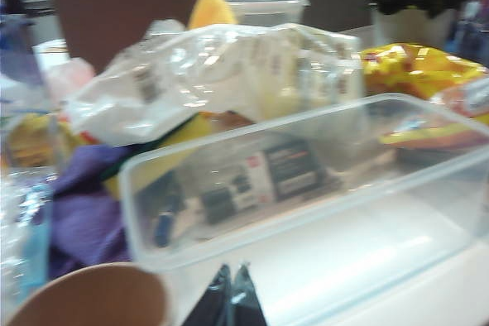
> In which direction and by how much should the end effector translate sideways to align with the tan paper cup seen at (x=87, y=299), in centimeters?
Estimate: 8.9 cm to the left.
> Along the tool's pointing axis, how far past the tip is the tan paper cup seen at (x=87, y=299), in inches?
2.6 in more.
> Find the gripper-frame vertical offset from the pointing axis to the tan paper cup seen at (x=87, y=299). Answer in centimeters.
The gripper should go 9.5 cm down.
